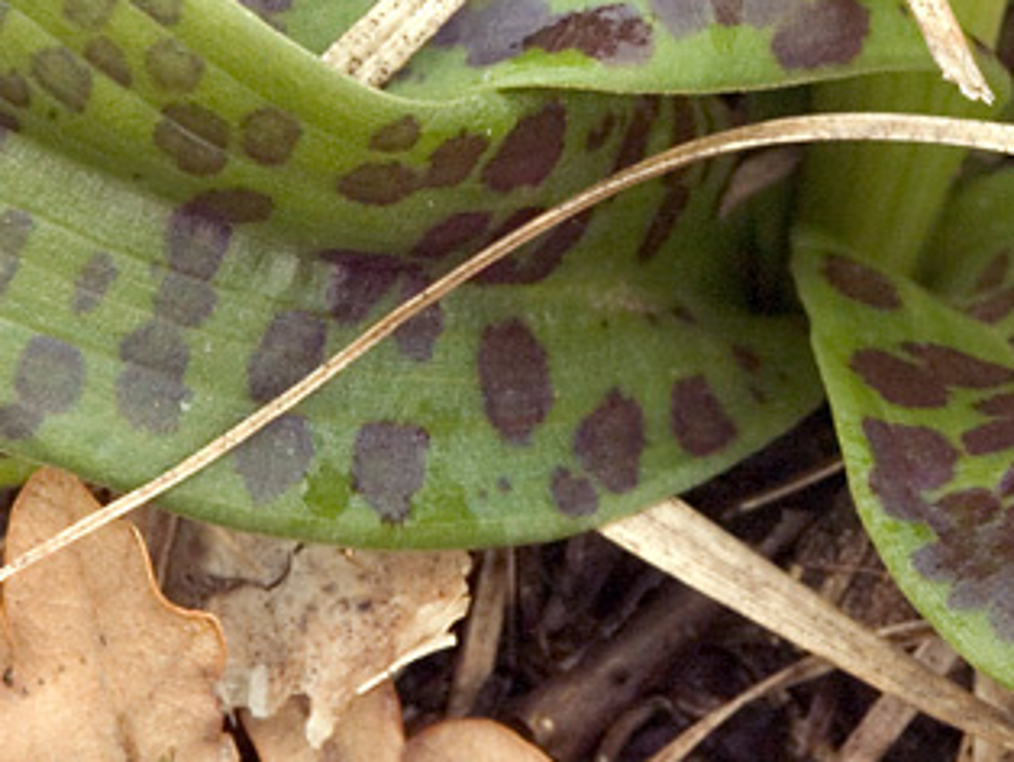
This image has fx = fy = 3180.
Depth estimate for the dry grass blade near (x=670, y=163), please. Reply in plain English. The distance from the camera to the dry grass blade near (x=670, y=163) is 22.5 centimeters.
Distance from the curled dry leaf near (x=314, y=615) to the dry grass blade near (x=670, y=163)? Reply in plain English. The dry grass blade near (x=670, y=163) and the curled dry leaf near (x=314, y=615) sit about 4.7 centimeters from each other.
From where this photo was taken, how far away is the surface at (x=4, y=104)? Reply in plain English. Seen from the camera, the surface at (x=4, y=104) lies at a depth of 21.3 centimeters.
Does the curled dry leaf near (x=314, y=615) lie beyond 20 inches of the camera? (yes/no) No
